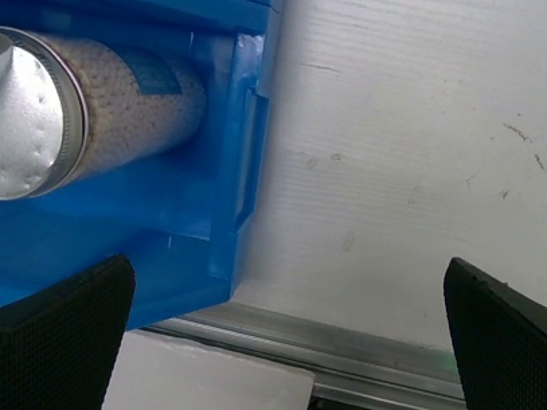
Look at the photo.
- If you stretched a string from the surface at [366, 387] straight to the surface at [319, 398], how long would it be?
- My estimate is 3 centimeters.
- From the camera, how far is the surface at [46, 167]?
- I'd estimate 18 centimeters.
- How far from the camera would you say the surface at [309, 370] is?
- 35 centimeters or so.
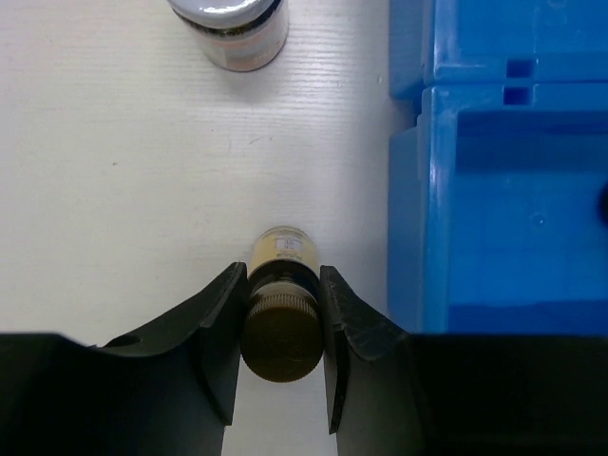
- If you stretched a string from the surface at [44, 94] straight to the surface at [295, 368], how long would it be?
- My estimate is 26 centimeters.
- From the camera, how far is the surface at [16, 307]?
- I'd estimate 28 centimeters.
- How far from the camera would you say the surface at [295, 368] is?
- 12 centimeters or so.
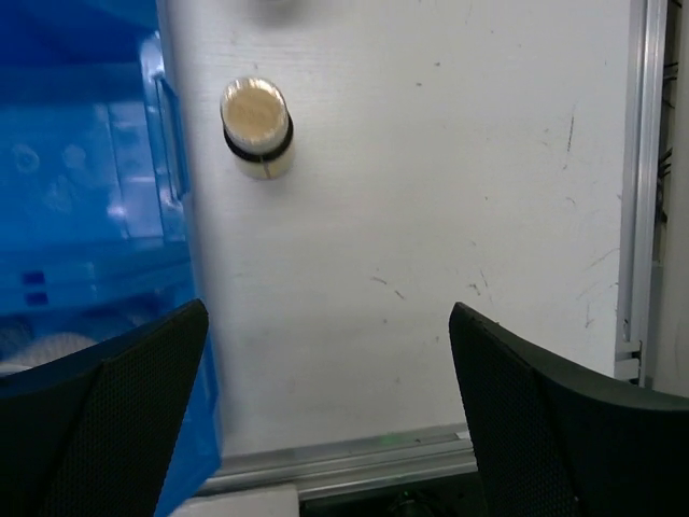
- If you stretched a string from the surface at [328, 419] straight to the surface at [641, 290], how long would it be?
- My estimate is 32 centimeters.
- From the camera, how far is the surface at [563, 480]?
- I'd estimate 7 centimeters.
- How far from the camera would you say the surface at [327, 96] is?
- 33 centimeters or so.
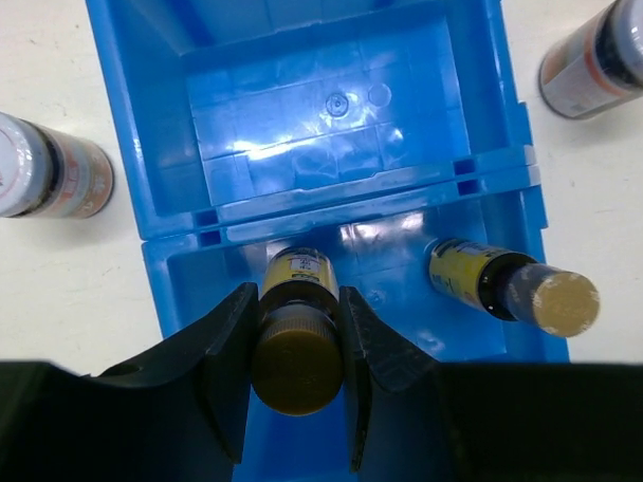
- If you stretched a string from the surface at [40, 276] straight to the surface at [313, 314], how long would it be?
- My estimate is 30 centimeters.
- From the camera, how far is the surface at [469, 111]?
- I'd estimate 31 centimeters.
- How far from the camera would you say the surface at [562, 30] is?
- 32 centimeters or so.
